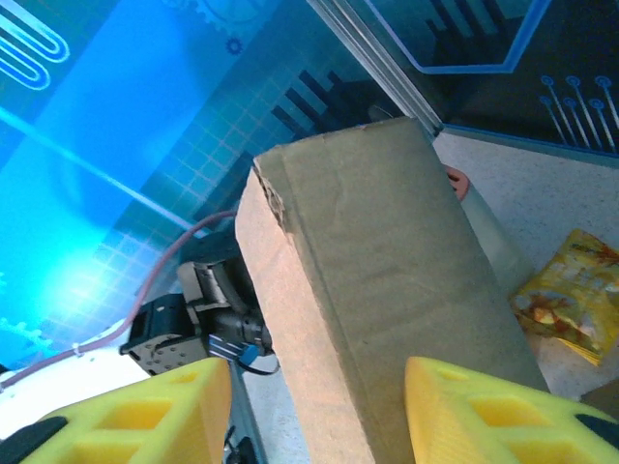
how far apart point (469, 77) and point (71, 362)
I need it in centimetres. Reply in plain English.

The Euclidean distance from point (469, 77) to point (71, 362) measures 69.7 cm.

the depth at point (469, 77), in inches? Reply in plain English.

Point (469, 77) appears at a camera distance of 24.7 in.

